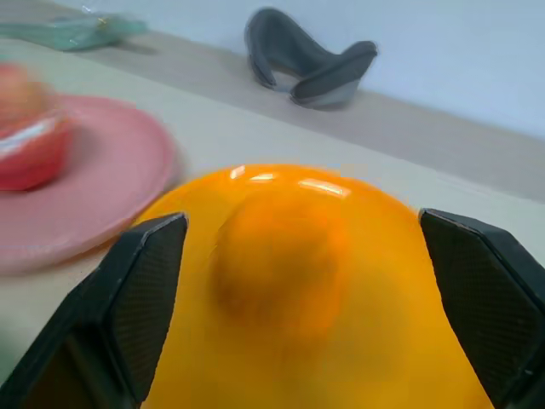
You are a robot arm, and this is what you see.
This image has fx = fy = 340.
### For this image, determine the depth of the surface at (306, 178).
Around 255 millimetres.

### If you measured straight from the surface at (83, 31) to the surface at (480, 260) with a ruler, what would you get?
Around 579 millimetres.

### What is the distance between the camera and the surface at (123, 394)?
Around 64 millimetres.

